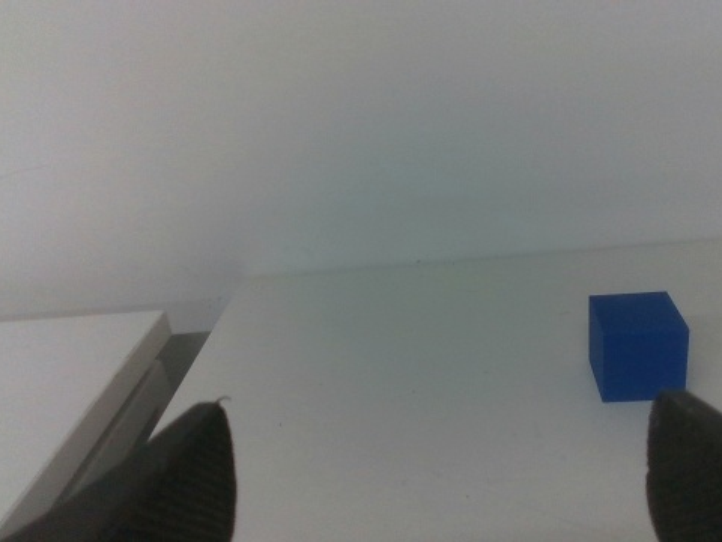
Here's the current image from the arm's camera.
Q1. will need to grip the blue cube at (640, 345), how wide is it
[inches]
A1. 2.3

